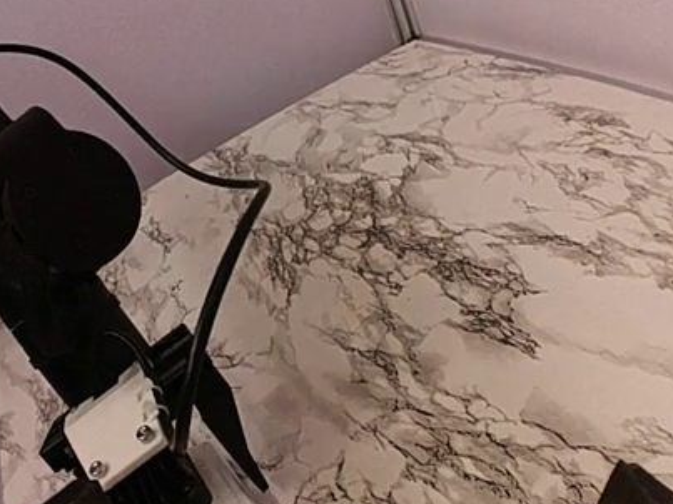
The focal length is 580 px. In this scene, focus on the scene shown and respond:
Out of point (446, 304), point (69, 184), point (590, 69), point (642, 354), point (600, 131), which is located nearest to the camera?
point (69, 184)

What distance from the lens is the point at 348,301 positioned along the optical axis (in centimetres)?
43.9

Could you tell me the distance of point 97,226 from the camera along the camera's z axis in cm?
21.0

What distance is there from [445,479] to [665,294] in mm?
187

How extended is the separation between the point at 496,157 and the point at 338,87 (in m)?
0.335

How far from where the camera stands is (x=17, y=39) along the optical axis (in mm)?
623

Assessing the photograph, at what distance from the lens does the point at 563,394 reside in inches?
12.27

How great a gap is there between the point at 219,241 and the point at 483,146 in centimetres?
27.8

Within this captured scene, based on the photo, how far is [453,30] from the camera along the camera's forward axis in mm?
808

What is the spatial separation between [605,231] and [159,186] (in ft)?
1.801

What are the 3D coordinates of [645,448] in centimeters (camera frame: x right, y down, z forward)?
(16.4, 10.7, 26.6)

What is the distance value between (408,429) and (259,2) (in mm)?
656

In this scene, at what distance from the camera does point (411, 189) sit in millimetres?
527

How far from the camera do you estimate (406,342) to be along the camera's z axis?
0.388 m

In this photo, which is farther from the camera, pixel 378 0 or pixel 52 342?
pixel 378 0

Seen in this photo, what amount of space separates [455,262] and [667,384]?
18.8 cm

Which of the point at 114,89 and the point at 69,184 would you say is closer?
the point at 69,184

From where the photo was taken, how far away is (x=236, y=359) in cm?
43.0

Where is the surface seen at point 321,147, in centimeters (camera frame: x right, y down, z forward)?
(-1.7, -11.9, 65.3)

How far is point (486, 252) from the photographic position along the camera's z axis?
1.405 feet

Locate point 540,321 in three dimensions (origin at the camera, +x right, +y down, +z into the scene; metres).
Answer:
(0.133, 0.046, 0.360)

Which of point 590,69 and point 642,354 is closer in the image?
point 642,354

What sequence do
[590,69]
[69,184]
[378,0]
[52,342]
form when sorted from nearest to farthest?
[69,184] → [52,342] → [590,69] → [378,0]
